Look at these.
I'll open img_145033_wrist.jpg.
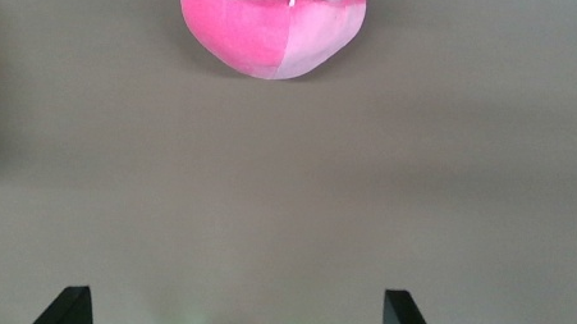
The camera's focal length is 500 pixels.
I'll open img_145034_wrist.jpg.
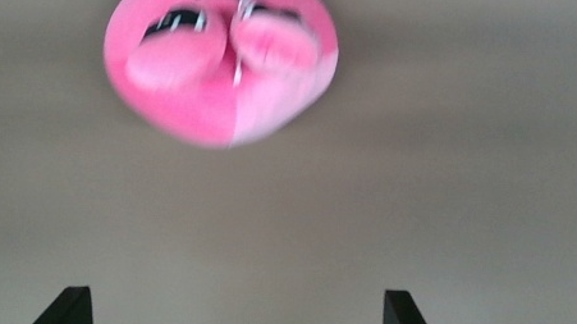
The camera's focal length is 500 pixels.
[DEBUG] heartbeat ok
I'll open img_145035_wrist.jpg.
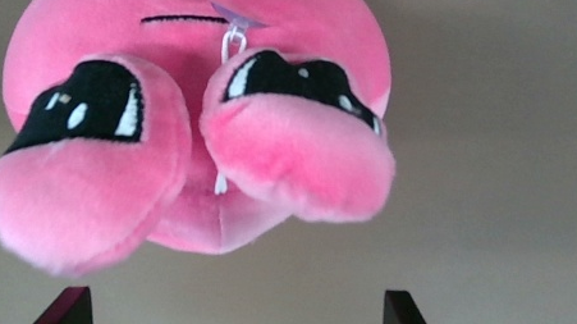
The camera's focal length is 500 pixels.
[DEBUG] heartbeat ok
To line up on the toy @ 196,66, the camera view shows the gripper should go up.
